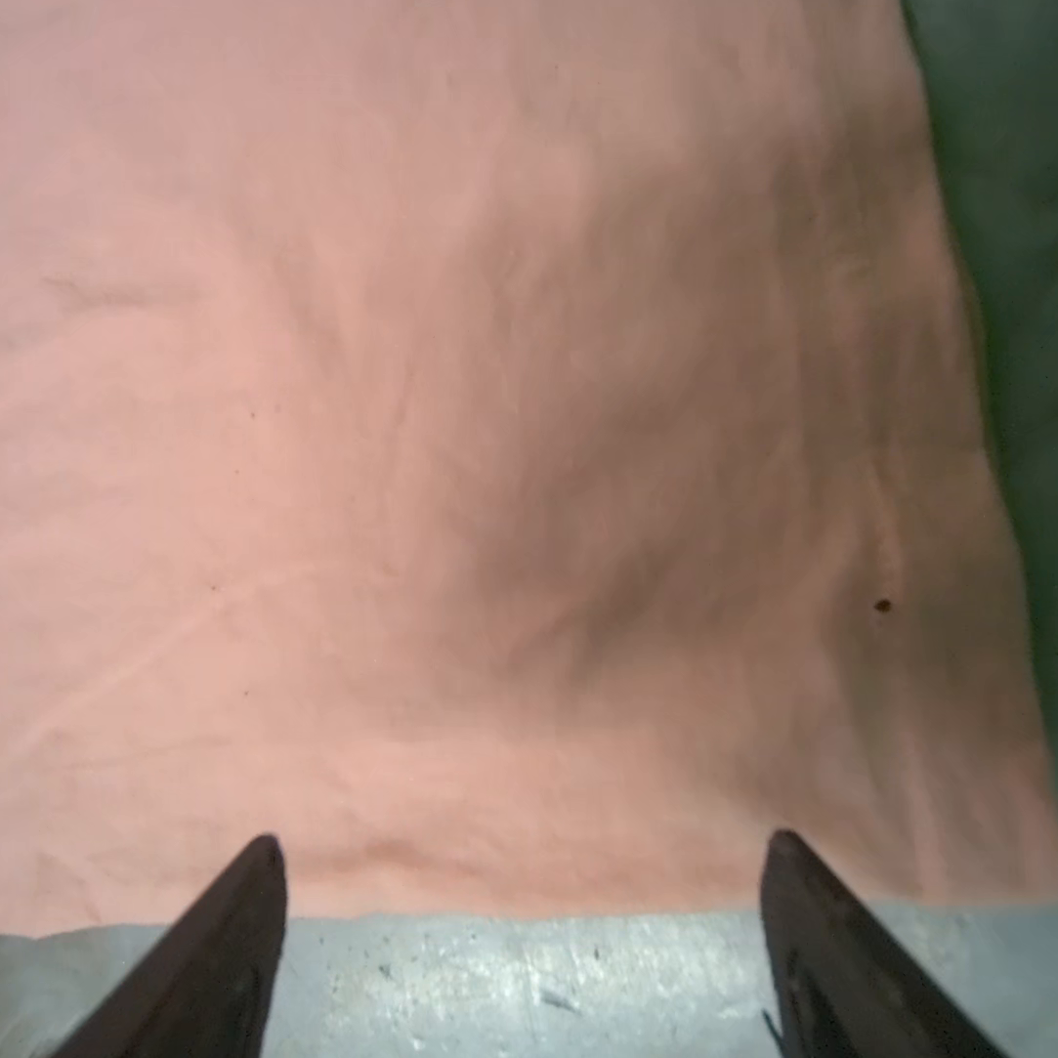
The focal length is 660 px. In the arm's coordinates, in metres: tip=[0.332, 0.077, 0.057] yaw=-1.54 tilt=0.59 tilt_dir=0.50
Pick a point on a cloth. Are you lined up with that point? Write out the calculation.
Cloth: pixel (288, 374)
Spot straight below the gripper: (577, 767)
Gap right in the image ~ -0.067 m
Gap up in the image ~ 0.079 m
Image right, in the arm's axes = (cos(yaw), sin(yaw)) = (cos(-1.54), sin(-1.54)) = (0.031, -1.000)
Image up, in the arm's axes = (-sin(yaw), cos(yaw)) = (1.000, 0.031)
Move = gap right * image right + gap up * image up = -0.067 * (0.031, -1.000) + 0.079 * (1.000, 0.031) = (0.077, 0.069) m
New position = tip + move = (0.332, 0.077) + (0.077, 0.069) = (0.409, 0.146) m
Distance to move = sqrt(0.077**2 + 0.069**2) = 0.103 m
Lined up (within 0.02 m)? 0.103 >= 0.02, so no
